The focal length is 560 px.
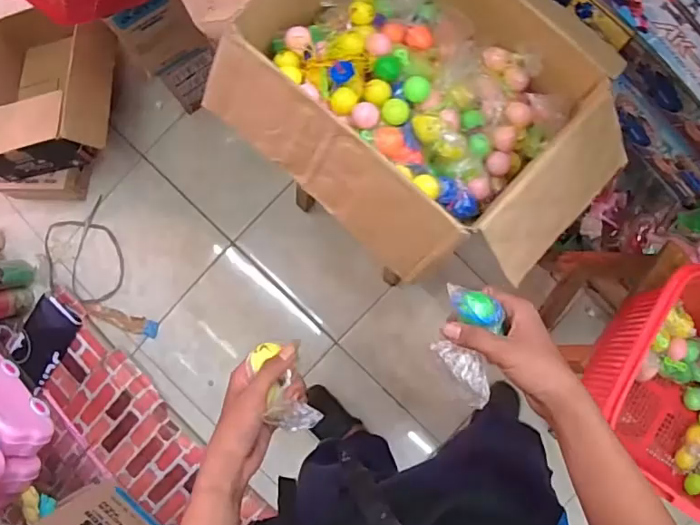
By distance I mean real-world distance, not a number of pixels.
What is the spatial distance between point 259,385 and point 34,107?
108.6 centimetres

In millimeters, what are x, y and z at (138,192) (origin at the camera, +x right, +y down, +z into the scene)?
(-614, -223, 1552)

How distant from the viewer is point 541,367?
19.19 inches

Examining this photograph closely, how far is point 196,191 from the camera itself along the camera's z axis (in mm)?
1552

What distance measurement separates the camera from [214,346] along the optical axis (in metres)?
1.496

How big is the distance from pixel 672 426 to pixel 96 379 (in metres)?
1.390

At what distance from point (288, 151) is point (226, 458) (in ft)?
1.268

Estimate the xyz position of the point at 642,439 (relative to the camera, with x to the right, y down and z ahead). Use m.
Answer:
(0.491, 0.276, 0.806)

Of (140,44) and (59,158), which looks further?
(59,158)

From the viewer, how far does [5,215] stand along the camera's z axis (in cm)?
151.6

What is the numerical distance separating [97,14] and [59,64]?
2.284 feet

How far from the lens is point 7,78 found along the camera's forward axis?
4.388ft

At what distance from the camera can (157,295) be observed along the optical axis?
1.523m

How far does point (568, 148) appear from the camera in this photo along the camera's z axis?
2.070 ft

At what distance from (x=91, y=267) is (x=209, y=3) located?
3.065 ft

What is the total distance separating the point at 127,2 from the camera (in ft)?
3.185

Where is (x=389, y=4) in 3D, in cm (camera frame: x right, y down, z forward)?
(5.9, -40.7, 80.8)

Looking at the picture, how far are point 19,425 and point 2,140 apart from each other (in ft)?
2.395

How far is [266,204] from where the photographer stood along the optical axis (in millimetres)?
1559
